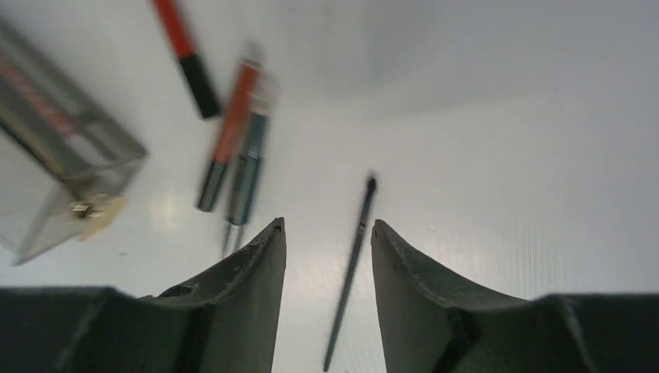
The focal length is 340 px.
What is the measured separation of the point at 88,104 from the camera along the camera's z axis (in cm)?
22.7

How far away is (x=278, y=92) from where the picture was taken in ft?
0.65

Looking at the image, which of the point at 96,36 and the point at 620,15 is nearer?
the point at 620,15

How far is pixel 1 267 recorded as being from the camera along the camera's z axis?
0.31 metres

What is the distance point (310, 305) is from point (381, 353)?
64mm

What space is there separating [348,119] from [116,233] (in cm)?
20.8

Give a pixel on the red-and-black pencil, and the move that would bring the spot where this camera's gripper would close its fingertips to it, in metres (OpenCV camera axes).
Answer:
(227, 136), offset (-0.063, -0.048, 0.055)

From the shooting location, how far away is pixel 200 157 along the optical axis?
0.738 feet

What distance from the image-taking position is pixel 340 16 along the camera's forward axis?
179mm

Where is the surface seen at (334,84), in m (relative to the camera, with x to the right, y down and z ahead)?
(0.001, -0.058, 0.191)

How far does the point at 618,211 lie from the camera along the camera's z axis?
18.1 centimetres

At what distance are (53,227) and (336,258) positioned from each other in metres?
0.18

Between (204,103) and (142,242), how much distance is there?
0.433 feet

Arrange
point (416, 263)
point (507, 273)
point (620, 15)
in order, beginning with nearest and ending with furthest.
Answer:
point (416, 263) → point (620, 15) → point (507, 273)

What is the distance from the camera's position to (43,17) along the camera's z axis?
8.49 inches

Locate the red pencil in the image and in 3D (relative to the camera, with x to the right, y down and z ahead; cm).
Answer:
(186, 58), at (-8.5, -7.5, 19.4)

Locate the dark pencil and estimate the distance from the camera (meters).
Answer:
[248, 175], 0.207 meters

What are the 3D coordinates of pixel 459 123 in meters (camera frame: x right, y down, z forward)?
(0.070, -0.035, 0.184)

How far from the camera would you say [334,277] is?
233 millimetres

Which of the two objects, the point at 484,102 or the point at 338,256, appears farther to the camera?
the point at 338,256
